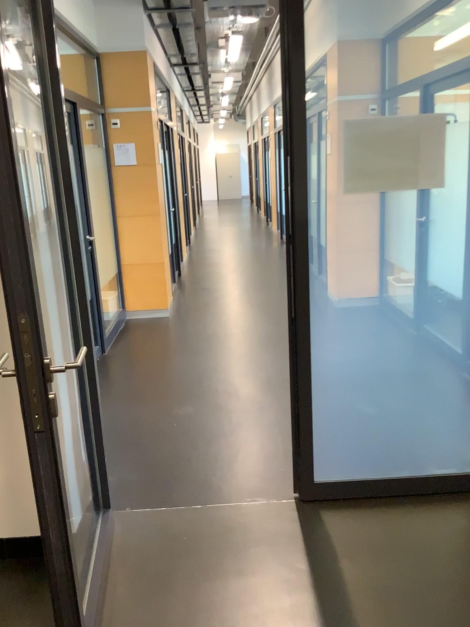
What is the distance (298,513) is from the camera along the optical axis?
2619 millimetres

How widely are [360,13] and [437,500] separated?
2.12m

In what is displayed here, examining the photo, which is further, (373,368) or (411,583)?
(373,368)

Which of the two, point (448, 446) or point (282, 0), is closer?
point (282, 0)

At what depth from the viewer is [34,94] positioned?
2.11 meters

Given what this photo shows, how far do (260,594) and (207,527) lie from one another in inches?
18.6

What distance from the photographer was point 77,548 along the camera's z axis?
234cm

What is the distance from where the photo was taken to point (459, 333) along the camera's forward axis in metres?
2.52

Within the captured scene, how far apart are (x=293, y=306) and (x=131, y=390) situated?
79.3 inches

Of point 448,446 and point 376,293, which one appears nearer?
point 376,293

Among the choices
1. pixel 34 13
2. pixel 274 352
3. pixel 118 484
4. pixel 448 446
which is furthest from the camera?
pixel 274 352

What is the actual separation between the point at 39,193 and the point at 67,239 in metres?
0.20

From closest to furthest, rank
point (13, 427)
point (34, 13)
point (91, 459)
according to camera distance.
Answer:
point (34, 13), point (13, 427), point (91, 459)

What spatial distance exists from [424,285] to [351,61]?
97 centimetres

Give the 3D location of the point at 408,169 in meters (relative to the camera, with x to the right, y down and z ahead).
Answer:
(0.71, -0.59, 2.33)

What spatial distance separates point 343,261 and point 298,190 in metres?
0.39

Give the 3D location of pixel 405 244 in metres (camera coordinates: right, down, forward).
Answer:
(0.72, -0.29, 2.41)

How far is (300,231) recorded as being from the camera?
2293mm

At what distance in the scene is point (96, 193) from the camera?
4.84 m

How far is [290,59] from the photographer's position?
2180 mm

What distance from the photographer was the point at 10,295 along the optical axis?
1.45m

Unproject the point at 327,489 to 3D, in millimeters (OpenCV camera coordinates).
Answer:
(436, 825, 2714)

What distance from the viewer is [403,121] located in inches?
90.0
